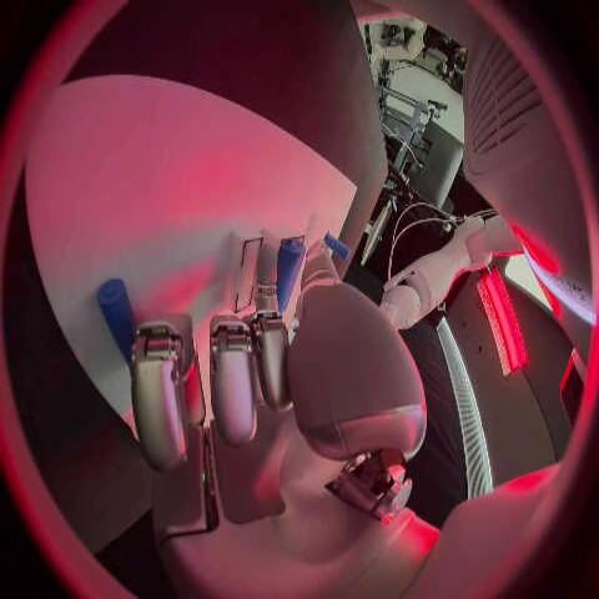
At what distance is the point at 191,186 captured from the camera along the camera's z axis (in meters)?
0.071

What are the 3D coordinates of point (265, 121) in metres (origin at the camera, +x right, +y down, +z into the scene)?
(-0.019, -0.091, 0.084)

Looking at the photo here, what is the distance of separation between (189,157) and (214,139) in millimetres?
16

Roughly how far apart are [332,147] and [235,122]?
0.432ft

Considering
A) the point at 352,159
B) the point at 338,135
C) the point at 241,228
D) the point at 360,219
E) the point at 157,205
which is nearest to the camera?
the point at 157,205

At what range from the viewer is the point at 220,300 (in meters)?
0.132

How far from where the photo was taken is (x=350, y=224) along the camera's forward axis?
37.6 centimetres

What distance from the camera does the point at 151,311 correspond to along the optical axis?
0.080 meters

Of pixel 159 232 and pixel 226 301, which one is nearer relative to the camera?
pixel 159 232

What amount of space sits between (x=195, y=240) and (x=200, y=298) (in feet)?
0.126

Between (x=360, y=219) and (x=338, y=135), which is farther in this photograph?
(x=360, y=219)

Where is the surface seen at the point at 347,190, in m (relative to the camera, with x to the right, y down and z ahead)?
(0.089, -0.146, 0.253)

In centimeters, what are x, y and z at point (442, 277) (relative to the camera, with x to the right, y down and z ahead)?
(38.7, -4.3, 33.8)

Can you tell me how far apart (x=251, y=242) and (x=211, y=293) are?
4.5cm

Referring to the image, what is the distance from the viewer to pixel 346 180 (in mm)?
230

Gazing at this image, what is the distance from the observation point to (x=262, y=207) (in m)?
0.123

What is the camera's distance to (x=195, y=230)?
8.5 cm

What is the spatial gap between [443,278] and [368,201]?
278 mm

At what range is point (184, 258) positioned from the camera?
0.087 meters

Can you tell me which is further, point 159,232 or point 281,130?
point 281,130

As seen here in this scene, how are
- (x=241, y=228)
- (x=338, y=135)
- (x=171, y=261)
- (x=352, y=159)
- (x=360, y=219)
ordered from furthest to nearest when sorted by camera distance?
(x=360, y=219) → (x=352, y=159) → (x=338, y=135) → (x=241, y=228) → (x=171, y=261)

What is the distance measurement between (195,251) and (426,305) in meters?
0.463

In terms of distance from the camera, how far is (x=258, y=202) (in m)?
0.117
